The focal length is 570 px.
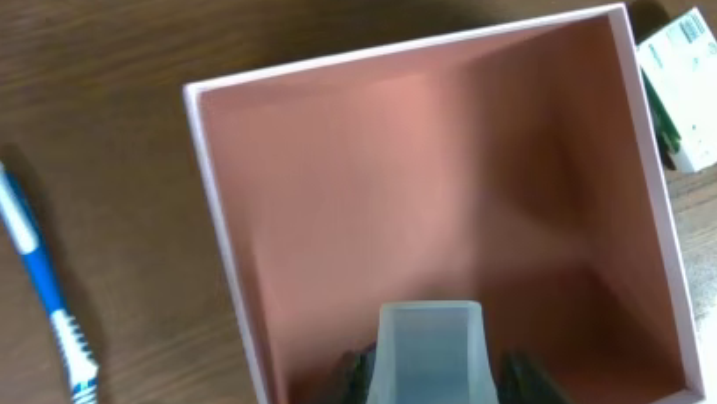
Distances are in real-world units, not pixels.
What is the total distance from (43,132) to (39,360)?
0.115 metres

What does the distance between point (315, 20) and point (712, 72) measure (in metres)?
0.237

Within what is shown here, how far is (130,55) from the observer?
31.2 centimetres

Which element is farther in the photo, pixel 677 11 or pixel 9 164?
pixel 677 11

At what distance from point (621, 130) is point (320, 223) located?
0.167m

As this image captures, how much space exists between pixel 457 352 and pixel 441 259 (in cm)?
24.6

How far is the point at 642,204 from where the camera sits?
0.261 meters

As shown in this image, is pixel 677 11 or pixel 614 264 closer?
pixel 614 264

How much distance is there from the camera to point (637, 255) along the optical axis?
0.902ft

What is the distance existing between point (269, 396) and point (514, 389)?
0.190 meters

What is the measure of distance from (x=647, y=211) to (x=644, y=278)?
0.038 metres

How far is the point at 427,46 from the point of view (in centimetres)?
24.2

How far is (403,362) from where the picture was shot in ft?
0.294

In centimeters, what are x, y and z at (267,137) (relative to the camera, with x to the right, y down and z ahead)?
(-4.8, -3.5, 32.0)

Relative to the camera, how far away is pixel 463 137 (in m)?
0.330

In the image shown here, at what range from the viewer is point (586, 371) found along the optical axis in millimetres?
313

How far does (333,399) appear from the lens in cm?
7.7

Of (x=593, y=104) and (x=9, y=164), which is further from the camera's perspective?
(x=9, y=164)

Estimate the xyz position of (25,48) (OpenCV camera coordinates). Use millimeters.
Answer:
(-165, -78, 308)

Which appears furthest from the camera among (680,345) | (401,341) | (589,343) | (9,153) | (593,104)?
(589,343)

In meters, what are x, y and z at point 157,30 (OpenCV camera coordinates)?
(-0.104, -0.090, 0.313)

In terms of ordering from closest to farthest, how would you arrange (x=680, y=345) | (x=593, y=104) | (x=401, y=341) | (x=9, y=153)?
(x=401, y=341) < (x=680, y=345) < (x=593, y=104) < (x=9, y=153)

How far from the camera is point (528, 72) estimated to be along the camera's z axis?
330 millimetres
